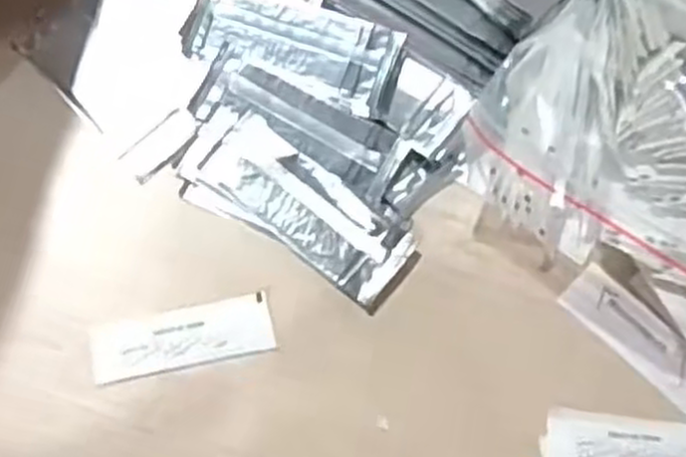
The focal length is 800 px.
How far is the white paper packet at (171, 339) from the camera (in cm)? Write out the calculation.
Opposite edges: (91, 358), (272, 320)
Physical size ≈ 9.7 cm
Size in the image = √((272 − 91)² + (358 − 320)²) = 185 px
Depth = focal length × physical size ÷ size in the image = 800 × 9.7 ÷ 185 = 41.9 cm
